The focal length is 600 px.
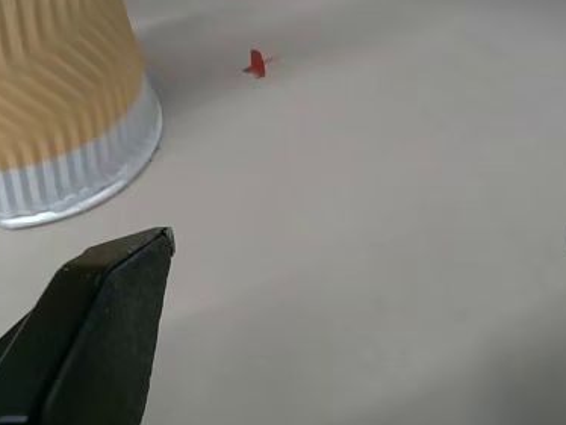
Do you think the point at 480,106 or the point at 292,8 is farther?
the point at 292,8

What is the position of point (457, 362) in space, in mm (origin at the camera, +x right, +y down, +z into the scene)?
(38, 32, 128)

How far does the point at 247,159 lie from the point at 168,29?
0.074 meters

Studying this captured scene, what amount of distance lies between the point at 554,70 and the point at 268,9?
0.347 feet

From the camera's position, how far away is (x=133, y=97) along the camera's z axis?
0.175 meters

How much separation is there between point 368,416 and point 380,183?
69mm

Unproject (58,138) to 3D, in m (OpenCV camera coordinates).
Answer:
(-0.057, -0.019, 0.156)

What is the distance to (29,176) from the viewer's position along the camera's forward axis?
0.157m

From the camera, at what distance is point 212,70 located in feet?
0.667

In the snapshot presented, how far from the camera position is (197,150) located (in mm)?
178

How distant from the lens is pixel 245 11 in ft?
0.743

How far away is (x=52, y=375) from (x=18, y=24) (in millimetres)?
99

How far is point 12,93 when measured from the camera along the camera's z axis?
14.3 centimetres

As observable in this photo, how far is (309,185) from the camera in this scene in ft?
0.551

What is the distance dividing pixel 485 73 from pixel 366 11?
5.3 centimetres

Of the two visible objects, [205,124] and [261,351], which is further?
[205,124]

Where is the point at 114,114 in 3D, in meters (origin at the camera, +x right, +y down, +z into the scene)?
(-0.046, -0.027, 0.168)

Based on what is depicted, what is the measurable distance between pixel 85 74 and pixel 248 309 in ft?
0.241

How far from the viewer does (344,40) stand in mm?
214

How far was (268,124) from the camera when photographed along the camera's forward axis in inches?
7.29

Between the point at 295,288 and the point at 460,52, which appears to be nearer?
the point at 295,288

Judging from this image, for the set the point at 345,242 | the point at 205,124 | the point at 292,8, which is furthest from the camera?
the point at 292,8

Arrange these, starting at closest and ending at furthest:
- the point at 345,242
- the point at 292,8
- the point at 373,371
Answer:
the point at 373,371, the point at 345,242, the point at 292,8
